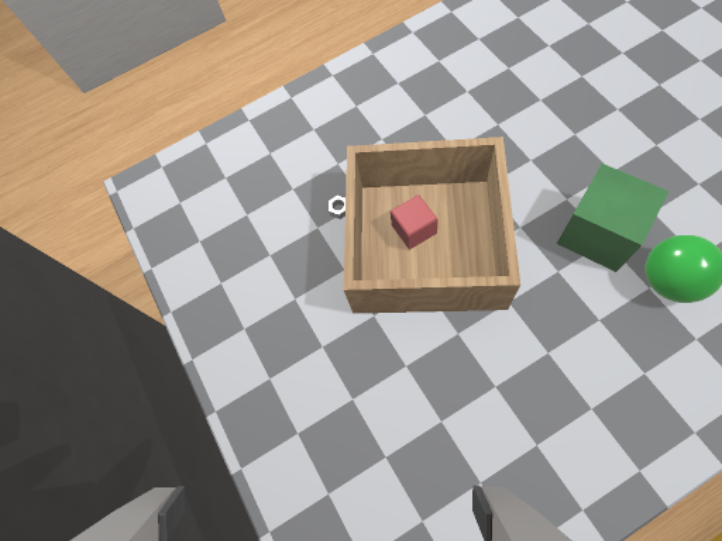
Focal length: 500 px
Q: In terms of depth, which comes first from the camera: the nut at (x=333, y=204) or the ball at (x=684, y=268)?
A: That's the ball.
Q: Roughly how far is the nut at (x=333, y=204) from the ball at (x=684, y=268) in the actual scene?
A: ~12 inches
Q: The bin at (x=457, y=243) and point (x=182, y=102): distance?
A: About 61 inches.
Q: For this image, is the camera closer to point (x=182, y=102) or not, when compared with the block at (x=413, y=221)? Yes or no?
A: No.
Q: Looking at this photo, what's the depth of the bin at (x=457, y=243)?
A: Close to 19 inches.
Q: In this photo, does point (x=464, y=402) lie less than 22 inches from the point the shot was taken from? Yes or no?
A: Yes.
Q: Report the depth value at point (x=13, y=59).
A: Around 75 inches.
